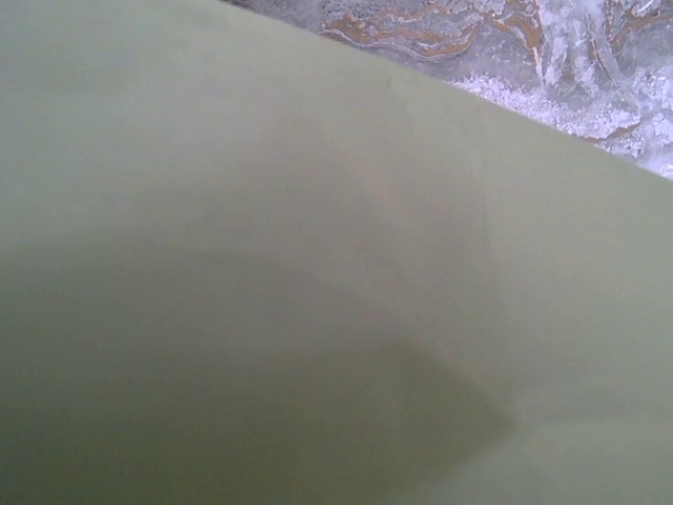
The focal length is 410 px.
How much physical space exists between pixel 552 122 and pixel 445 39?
8.2cm

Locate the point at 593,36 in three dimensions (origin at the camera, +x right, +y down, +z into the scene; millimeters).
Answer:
(146, -126, 236)

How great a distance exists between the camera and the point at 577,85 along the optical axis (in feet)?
0.796

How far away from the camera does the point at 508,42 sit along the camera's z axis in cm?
23.9

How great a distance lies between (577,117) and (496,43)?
0.066 meters

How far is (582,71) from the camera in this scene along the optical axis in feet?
0.790

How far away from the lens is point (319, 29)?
0.791 ft

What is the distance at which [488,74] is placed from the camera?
24.3 cm

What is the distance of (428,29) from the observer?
0.239 meters

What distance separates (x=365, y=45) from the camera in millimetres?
242

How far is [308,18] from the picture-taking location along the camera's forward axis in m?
0.240

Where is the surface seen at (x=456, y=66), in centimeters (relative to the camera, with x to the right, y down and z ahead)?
(6.8, -11.0, 24.2)

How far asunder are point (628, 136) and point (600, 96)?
3.0 centimetres

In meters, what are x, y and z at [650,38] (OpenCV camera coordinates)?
(0.178, -0.124, 0.235)

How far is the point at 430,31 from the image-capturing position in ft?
0.784
